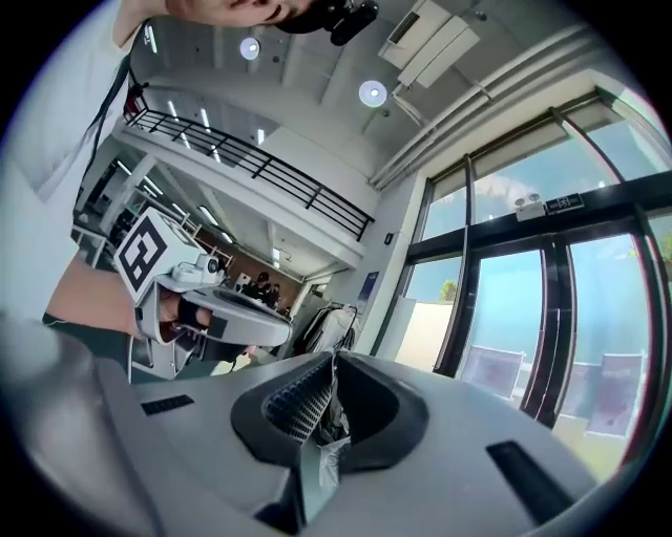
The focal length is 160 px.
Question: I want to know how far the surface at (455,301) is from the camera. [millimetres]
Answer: Approx. 1301 millimetres.

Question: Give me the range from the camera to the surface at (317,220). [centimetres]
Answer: Approx. 297.5 centimetres.

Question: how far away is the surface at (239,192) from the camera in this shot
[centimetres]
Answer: Approx. 255.7 centimetres.

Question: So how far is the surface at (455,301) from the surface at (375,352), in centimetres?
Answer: Approx. 119.9 centimetres.

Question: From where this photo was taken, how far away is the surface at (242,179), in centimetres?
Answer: Approx. 253.1 centimetres.

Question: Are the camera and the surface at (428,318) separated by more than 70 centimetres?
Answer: Yes.

